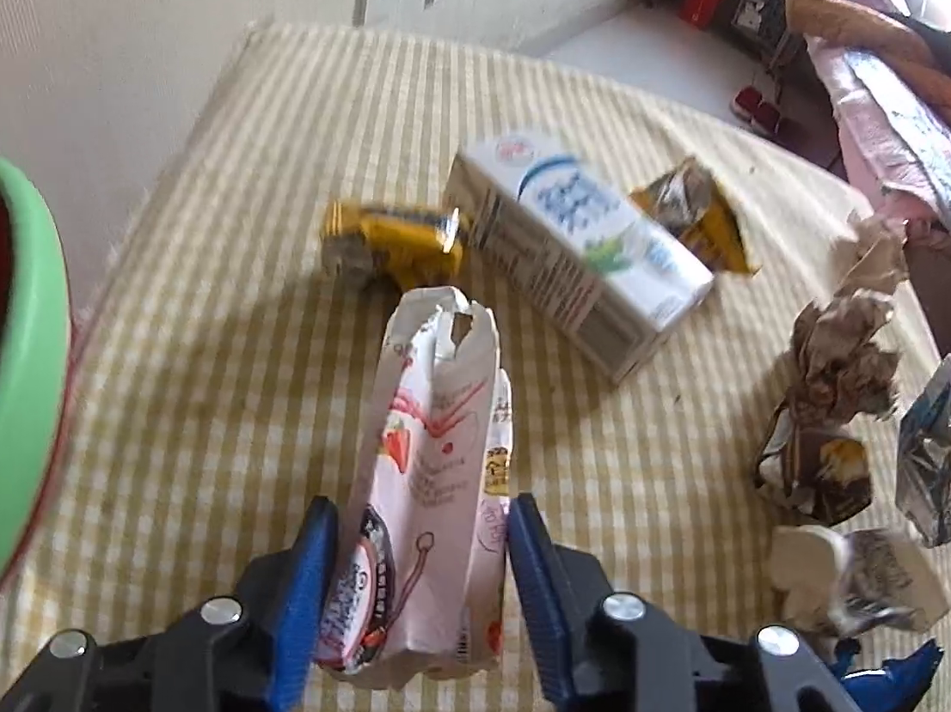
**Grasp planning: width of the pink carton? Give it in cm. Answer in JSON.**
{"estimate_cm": 3.5}

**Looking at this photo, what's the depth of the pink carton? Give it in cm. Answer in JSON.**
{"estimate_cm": 11.8}

